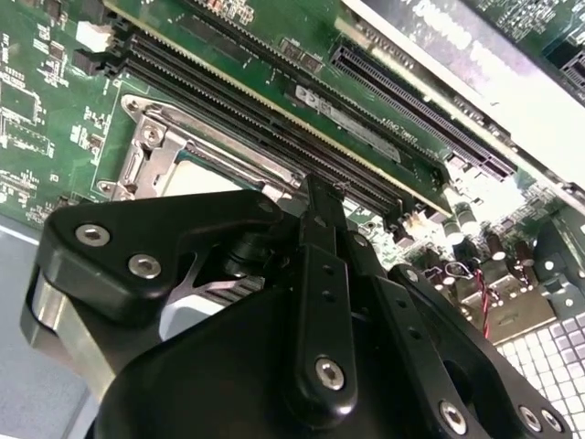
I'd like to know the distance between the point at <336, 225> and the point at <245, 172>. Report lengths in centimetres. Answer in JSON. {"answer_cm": 6.0}
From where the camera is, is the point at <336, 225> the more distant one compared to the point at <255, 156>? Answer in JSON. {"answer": false}
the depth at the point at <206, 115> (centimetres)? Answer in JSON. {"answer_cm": 15.0}
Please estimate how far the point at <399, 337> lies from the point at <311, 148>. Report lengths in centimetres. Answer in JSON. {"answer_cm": 9.5}
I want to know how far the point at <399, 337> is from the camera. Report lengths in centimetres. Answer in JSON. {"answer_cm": 7.9}
